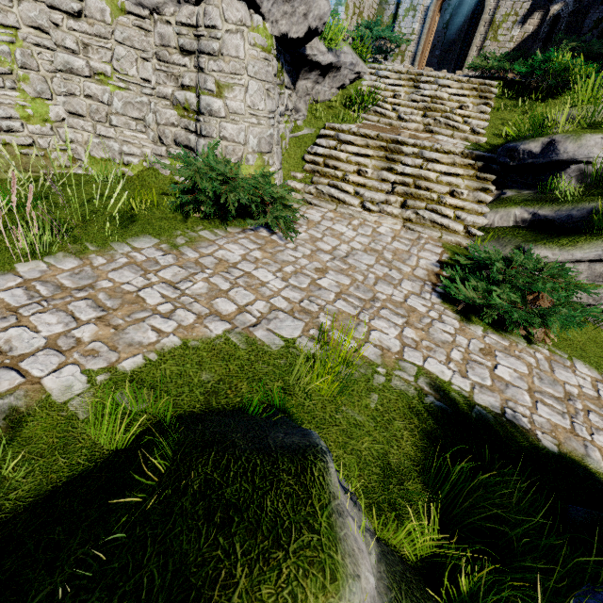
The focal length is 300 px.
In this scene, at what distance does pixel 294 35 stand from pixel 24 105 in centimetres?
582

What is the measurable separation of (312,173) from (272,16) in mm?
3204

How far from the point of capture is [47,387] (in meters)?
2.53

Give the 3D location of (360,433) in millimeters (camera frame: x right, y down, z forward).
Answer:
(549, 1234, 2811)

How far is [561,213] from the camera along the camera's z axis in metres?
6.03

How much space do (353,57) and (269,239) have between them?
782 centimetres

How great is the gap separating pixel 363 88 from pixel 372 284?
9002 mm

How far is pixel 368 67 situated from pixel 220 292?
1174cm

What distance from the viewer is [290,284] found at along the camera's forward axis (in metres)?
4.64

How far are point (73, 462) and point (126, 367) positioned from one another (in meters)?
0.88

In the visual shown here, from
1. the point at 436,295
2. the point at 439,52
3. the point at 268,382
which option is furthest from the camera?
the point at 439,52

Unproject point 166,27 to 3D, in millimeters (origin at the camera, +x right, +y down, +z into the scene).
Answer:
(-2687, -5440, 5992)

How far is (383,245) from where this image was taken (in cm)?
639

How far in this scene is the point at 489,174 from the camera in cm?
748

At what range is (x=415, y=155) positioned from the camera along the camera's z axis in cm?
814

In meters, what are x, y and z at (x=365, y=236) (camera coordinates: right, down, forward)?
(1.38, -1.40, 6.56)

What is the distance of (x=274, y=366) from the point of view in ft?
10.7

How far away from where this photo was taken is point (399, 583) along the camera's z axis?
1.75m

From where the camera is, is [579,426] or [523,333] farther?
[523,333]

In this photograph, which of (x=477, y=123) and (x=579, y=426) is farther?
(x=477, y=123)

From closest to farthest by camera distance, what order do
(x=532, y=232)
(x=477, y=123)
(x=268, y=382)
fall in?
(x=268, y=382) < (x=532, y=232) < (x=477, y=123)

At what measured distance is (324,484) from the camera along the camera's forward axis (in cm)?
162

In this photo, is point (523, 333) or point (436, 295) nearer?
point (523, 333)
